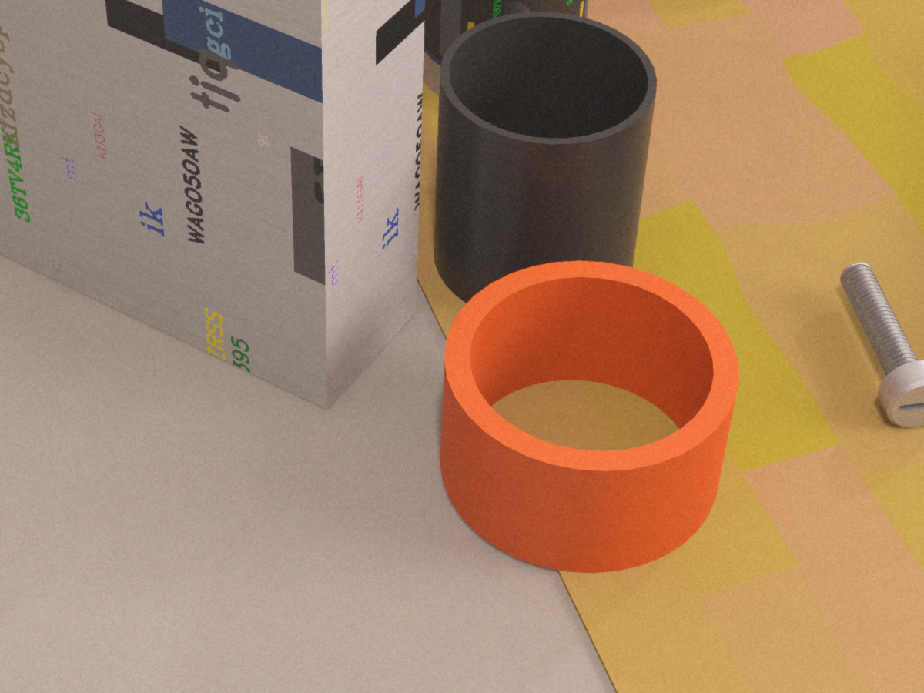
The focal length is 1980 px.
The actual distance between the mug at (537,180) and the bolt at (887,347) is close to 133mm.
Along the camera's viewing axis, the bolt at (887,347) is 671mm out.
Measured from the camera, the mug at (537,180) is 648mm away.
